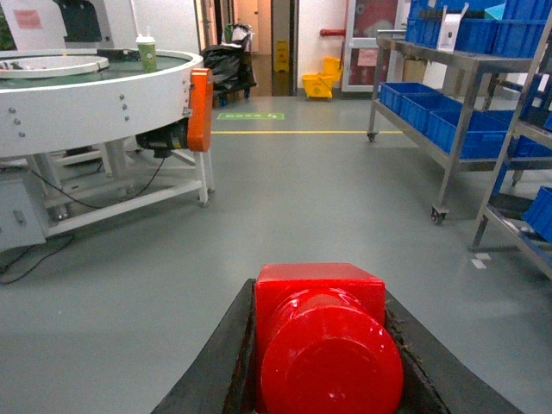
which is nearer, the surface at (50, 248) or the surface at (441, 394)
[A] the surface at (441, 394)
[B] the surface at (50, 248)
[A]
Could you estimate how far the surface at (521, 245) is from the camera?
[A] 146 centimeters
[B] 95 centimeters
[A]
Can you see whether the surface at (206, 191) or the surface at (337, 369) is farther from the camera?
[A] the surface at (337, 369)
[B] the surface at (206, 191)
[B]
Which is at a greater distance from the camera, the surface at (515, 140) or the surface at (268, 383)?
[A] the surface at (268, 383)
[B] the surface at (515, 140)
[B]
